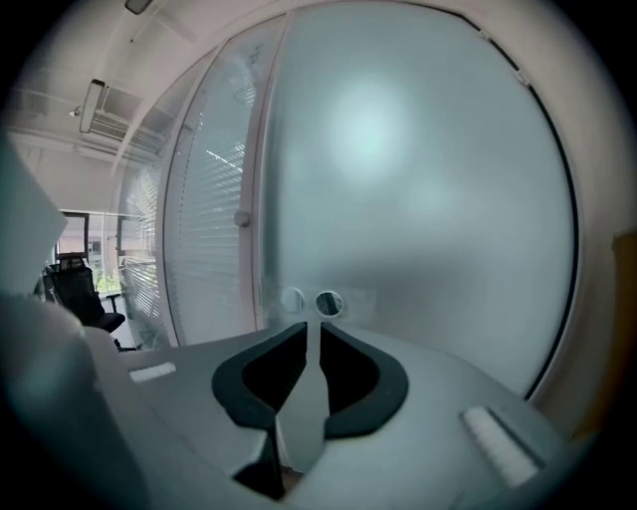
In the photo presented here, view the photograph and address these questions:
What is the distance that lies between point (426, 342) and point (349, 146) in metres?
0.363

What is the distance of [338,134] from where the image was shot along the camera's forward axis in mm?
230

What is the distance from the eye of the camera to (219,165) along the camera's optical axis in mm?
289

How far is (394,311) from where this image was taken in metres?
0.218

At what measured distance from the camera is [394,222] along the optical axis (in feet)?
0.703

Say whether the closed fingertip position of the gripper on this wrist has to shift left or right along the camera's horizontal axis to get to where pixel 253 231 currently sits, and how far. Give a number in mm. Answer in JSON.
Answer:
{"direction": "left", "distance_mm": 114}

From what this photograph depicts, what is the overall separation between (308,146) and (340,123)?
0.077 meters

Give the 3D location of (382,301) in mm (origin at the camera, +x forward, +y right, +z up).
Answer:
(223, 103, -82)

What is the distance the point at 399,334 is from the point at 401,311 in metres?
0.043

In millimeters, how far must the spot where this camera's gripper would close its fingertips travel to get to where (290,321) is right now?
179

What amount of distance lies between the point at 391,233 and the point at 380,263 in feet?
0.161

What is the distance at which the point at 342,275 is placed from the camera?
0.239 m

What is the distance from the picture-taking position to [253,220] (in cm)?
26.5

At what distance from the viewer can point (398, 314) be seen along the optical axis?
0.710ft

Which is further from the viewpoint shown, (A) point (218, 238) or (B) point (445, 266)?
(A) point (218, 238)

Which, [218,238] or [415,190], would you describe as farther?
[218,238]

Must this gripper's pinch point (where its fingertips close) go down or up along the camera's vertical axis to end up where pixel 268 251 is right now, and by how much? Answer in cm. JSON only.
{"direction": "up", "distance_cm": 5.1}

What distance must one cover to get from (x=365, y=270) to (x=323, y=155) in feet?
0.685

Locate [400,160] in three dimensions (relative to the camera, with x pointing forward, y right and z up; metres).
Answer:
(0.205, 0.134, 0.145)

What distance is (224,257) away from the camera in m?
0.295

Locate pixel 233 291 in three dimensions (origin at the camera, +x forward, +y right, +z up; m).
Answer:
(0.292, -0.182, -0.088)

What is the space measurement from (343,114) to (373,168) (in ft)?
0.432

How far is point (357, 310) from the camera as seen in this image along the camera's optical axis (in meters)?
0.234

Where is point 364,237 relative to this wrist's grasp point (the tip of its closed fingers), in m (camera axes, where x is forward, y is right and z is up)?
(0.121, 0.080, 0.073)

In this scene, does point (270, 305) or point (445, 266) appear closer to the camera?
point (445, 266)
